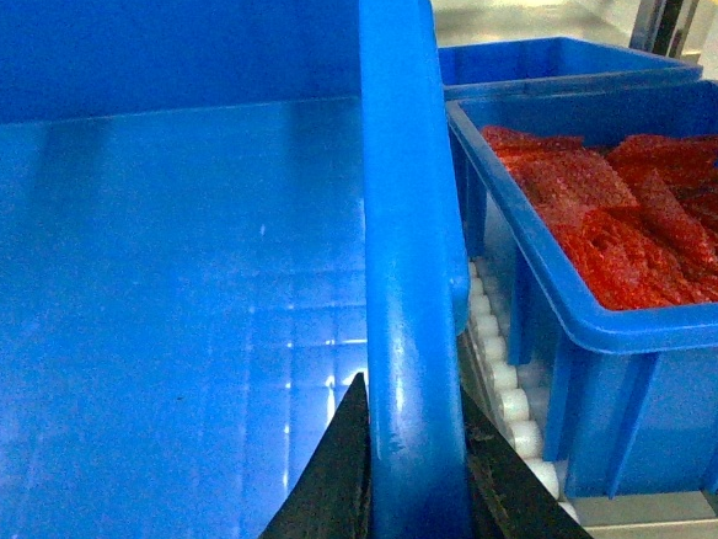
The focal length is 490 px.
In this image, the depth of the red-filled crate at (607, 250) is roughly 447 mm.
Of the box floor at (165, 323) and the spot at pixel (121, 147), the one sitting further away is the spot at pixel (121, 147).
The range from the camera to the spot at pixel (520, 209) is 366 mm.
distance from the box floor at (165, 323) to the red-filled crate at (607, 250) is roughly 380 mm
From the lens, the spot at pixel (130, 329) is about 263 mm away.
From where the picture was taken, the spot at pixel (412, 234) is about 94 mm away.
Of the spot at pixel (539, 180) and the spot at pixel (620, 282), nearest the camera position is the spot at pixel (620, 282).
